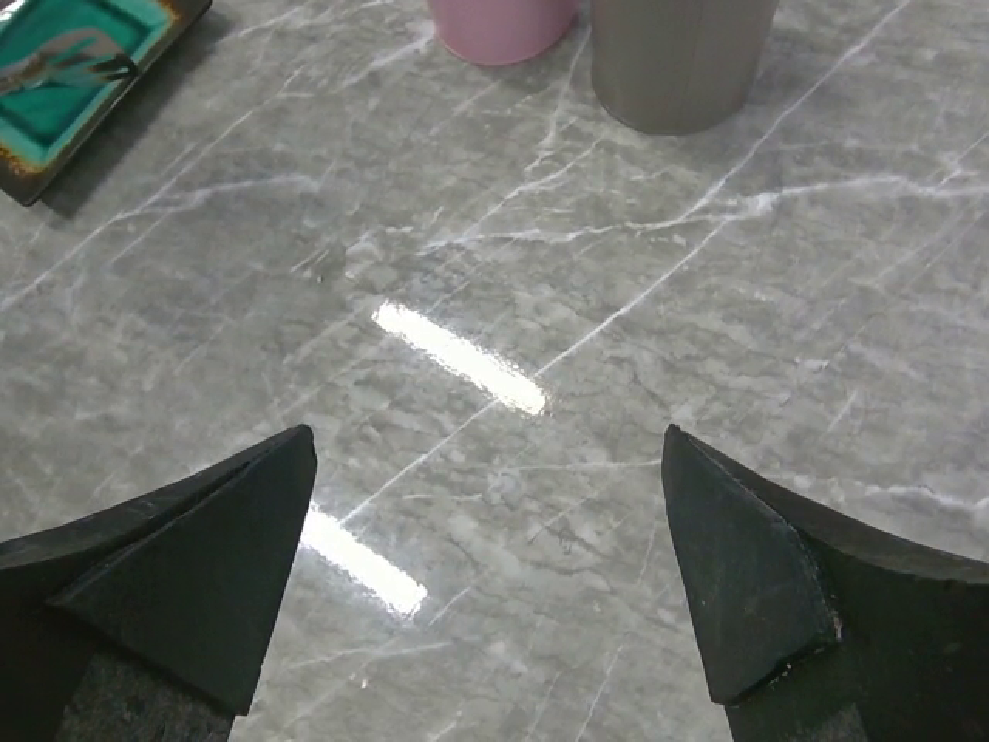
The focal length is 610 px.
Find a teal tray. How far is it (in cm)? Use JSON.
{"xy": [47, 122], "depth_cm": 45.5}
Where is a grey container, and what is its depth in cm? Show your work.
Position in the image: (674, 68)
Endpoints: (592, 67), (756, 67)
Size in pixels = 756 - 592 = 164 px
Physical size ≈ 9.6 cm
Distance = focal length × physical size / size in pixels = 610 × 9.6 / 164 = 35.7 cm
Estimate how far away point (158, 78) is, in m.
0.47
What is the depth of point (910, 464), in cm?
31.9
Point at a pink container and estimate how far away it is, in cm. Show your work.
Position in the image: (489, 31)
Endpoints: (438, 33), (564, 33)
Size in pixels = 564 - 438 = 126 px
Physical size ≈ 8.7 cm
Distance = focal length × physical size / size in pixels = 610 × 8.7 / 126 = 42.1 cm
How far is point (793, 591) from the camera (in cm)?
8.0
